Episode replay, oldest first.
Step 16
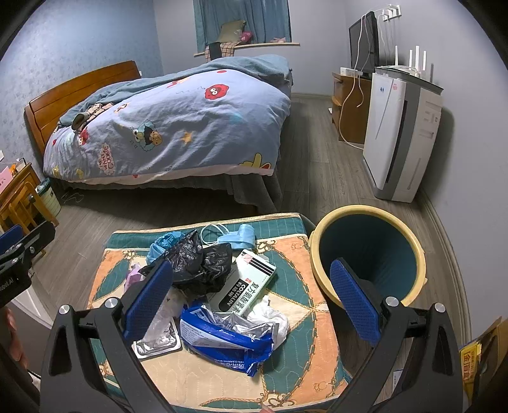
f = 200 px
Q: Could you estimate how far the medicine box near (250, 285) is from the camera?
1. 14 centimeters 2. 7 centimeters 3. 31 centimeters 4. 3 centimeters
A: 3.
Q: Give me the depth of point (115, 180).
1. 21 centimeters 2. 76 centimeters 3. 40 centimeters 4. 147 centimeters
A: 2.
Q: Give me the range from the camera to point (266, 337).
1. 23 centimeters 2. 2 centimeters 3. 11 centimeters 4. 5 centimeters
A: 1.
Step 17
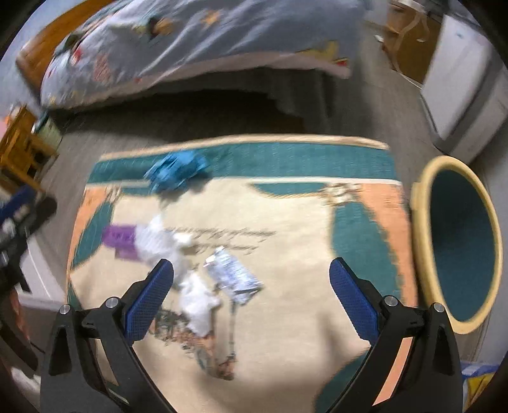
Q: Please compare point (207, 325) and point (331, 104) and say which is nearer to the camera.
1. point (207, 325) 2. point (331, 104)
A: 1.
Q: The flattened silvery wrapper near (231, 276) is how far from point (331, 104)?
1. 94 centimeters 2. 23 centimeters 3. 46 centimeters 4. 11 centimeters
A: 3.
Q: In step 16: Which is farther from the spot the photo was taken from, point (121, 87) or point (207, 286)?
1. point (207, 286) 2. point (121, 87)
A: 2.
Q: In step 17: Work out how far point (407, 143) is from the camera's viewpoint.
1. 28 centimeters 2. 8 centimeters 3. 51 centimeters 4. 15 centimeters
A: 3.
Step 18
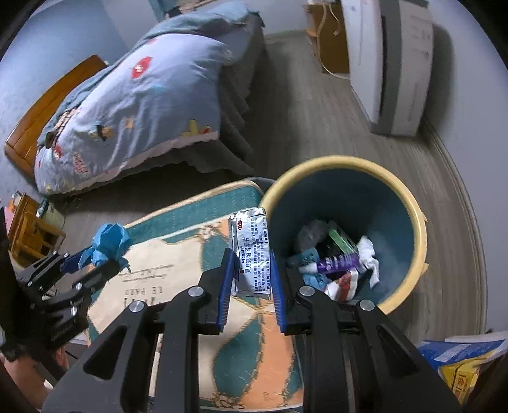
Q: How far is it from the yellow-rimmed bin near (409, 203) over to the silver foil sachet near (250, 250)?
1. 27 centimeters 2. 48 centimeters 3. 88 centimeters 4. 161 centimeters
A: 1.
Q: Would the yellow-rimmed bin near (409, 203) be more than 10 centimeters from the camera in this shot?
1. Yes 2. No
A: 1.
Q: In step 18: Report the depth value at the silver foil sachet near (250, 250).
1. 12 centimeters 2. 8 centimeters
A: 1.
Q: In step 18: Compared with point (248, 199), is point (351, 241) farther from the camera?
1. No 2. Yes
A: 2.
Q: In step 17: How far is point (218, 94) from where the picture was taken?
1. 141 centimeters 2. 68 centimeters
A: 2.
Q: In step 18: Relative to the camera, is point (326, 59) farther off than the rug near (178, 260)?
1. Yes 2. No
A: 1.
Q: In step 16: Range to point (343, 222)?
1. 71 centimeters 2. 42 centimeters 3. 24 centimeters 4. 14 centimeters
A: 2.
